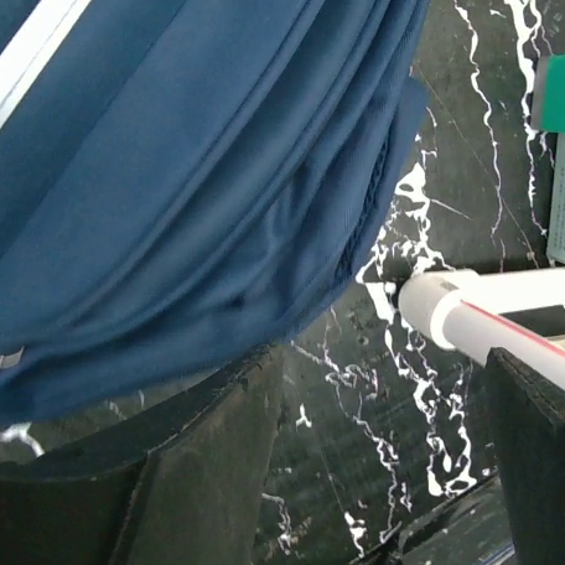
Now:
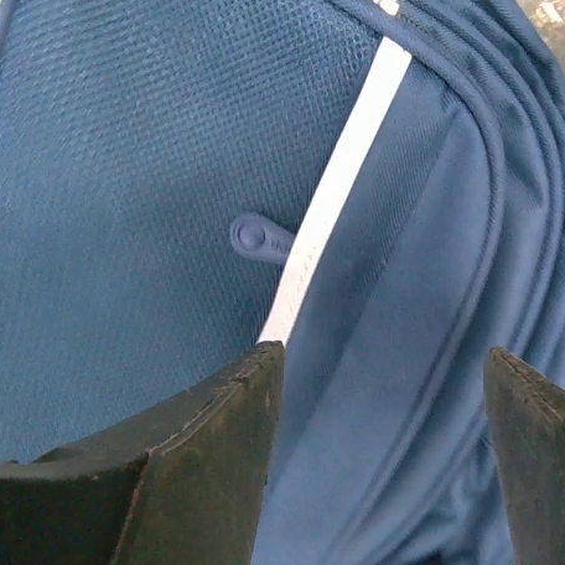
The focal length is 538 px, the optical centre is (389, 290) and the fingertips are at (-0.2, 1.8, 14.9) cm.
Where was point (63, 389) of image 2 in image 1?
out of view
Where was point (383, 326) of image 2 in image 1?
out of view
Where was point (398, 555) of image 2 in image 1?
[196, 300]
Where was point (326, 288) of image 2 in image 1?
out of view
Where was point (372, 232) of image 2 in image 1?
out of view
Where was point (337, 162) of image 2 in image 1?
out of view
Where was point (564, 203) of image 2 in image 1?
out of view
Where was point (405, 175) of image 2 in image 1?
out of view
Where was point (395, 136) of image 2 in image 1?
out of view
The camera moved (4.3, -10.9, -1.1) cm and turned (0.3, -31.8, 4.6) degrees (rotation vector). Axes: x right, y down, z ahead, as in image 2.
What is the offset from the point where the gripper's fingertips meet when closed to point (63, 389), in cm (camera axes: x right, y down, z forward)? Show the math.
Same point in image 1: out of view, so can't triangulate
Estimated depth ≈ 18.5 cm
Right of the camera = (x − centre x) × depth / focal length = (63 − 389) × 18.5 / 538 = -11.2 cm
Down from the camera = (y − centre y) × depth / focal length = (389 − 290) × 18.5 / 538 = 3.4 cm
Offset = (right, down, depth) − fingertips = (-11.2, 3.4, 18.5) − (-0.2, 1.8, 14.9) = (-11.0, 1.6, 3.6) cm
Between the fingers? no
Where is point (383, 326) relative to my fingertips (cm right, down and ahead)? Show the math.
Same point in image 1: out of view, so can't triangulate
Estimated depth ≈ 17.3 cm
Right of the camera = (x − centre x) × depth / focal length = (383 − 389) × 17.3 / 538 = -0.2 cm
Down from the camera = (y − centre y) × depth / focal length = (326 − 290) × 17.3 / 538 = 1.2 cm
Offset = (right, down, depth) − fingertips = (-0.2, 1.2, 17.3) − (-0.2, 1.8, 14.9) = (0.0, -0.6, 2.4) cm
Between the fingers? no
